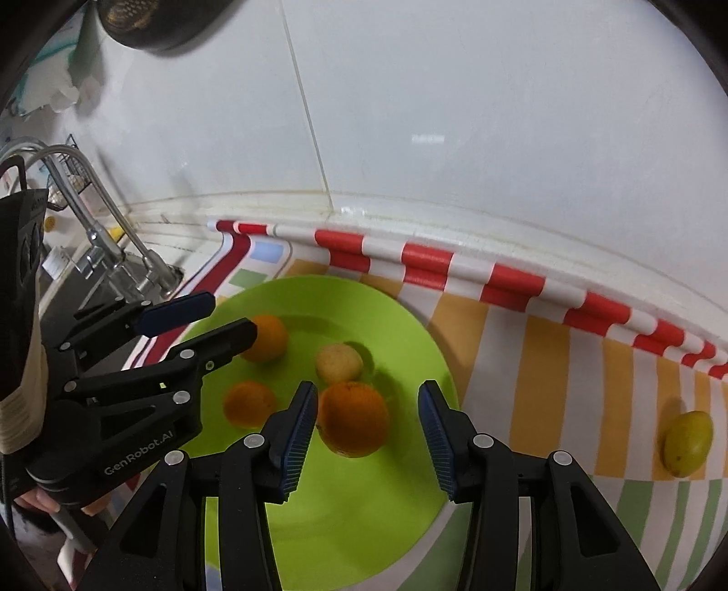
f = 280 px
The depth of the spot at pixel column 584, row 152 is 4.1 in.
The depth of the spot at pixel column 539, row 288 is 6.5 in.
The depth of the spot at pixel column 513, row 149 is 5.0 in.
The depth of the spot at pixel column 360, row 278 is 9.3 in.
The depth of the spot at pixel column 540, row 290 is 6.5 in.
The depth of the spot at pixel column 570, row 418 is 5.5 in.
